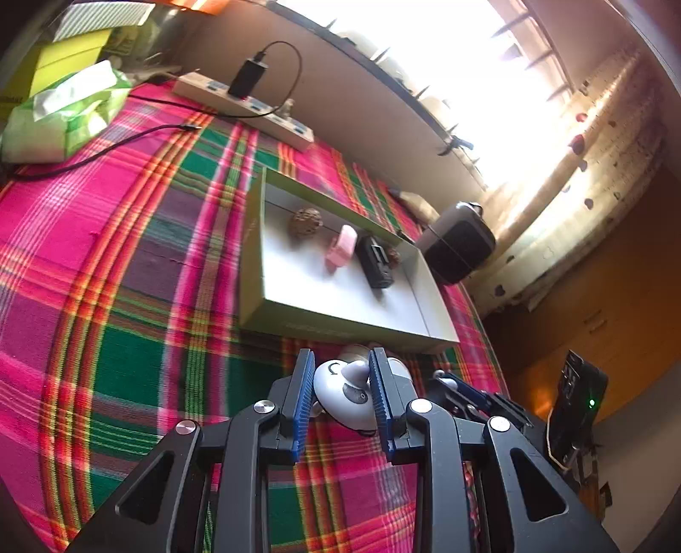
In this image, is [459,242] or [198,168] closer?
[198,168]

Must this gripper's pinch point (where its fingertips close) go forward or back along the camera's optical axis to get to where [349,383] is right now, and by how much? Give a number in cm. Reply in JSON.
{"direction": "back", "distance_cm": 2.1}

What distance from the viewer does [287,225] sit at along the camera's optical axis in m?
0.245

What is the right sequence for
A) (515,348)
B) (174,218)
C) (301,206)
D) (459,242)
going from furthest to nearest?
(515,348)
(459,242)
(301,206)
(174,218)

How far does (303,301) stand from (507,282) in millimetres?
983

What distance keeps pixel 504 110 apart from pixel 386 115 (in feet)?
1.250

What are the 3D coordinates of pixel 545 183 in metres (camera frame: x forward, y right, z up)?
(0.456, 0.499, 0.258)

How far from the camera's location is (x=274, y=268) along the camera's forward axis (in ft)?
0.667

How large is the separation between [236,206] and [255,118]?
0.724ft

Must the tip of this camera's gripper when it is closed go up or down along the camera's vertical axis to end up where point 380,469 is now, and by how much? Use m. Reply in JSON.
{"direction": "down", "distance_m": 0.098}

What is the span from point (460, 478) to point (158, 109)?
0.406 metres

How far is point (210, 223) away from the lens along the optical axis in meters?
0.184

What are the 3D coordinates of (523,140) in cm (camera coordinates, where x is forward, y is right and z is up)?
(57.2, 57.3, 46.8)

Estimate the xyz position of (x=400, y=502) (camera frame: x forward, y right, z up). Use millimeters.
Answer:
(148, 46, -163)

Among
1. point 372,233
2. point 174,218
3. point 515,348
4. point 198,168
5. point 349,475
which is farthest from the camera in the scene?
point 515,348

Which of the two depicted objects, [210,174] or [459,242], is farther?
[459,242]

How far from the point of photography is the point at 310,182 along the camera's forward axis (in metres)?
0.335

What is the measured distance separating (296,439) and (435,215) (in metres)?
0.606

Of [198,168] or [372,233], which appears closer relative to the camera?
[198,168]

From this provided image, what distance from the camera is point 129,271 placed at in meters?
0.120

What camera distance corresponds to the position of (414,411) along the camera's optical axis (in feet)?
0.243

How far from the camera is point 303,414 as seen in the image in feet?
0.265

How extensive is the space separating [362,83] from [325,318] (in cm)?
57.0

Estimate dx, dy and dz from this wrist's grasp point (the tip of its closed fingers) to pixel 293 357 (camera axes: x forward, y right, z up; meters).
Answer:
(0.040, -0.031, -0.011)

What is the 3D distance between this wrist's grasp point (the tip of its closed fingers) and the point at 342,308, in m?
0.103

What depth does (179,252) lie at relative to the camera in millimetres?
152

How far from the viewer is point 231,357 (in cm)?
14.2
